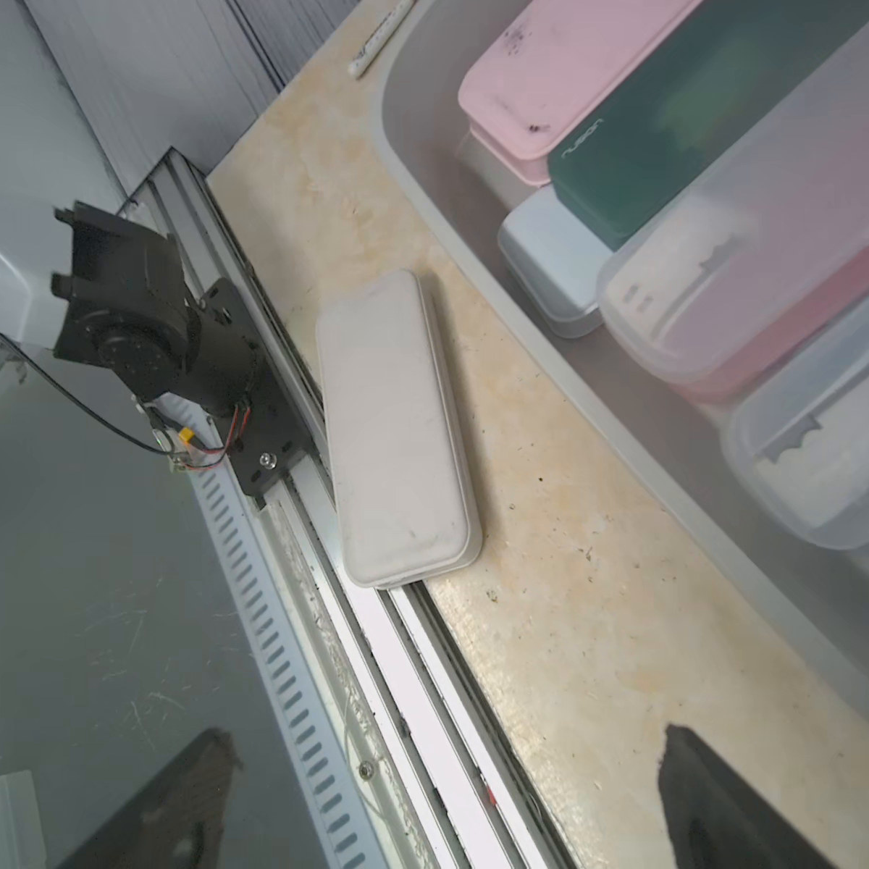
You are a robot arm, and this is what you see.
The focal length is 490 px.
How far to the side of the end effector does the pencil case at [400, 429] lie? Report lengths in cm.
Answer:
3.4 centimetres left
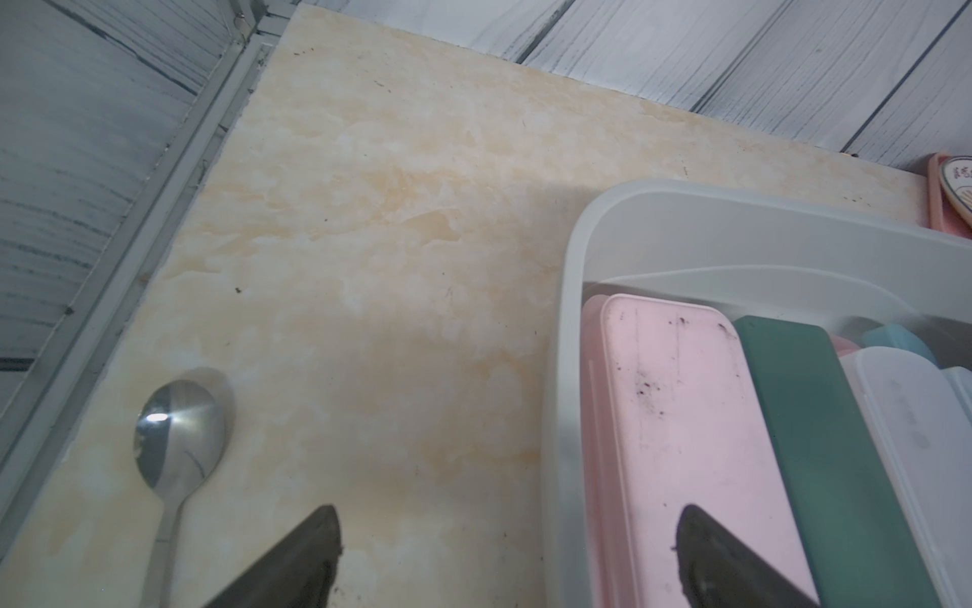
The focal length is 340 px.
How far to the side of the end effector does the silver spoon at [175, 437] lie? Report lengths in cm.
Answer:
14.3 centimetres left
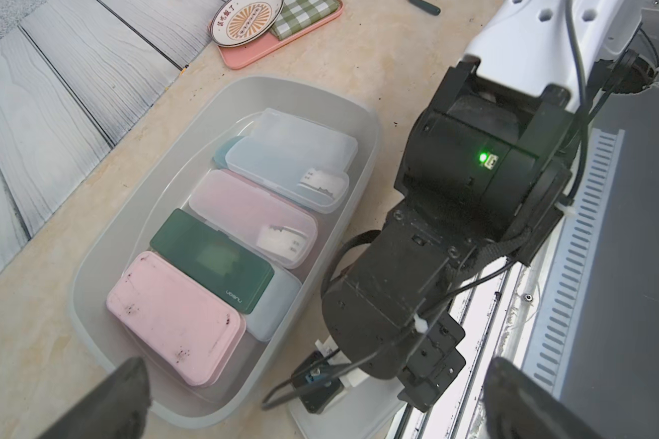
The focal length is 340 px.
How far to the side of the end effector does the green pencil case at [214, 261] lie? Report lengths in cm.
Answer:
12.2 centimetres left
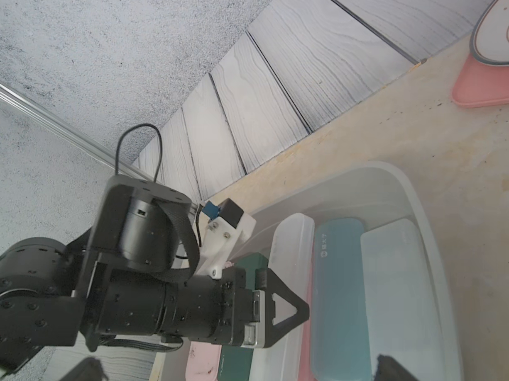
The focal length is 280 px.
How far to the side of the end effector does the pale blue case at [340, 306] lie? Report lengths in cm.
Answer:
12.7 centimetres right
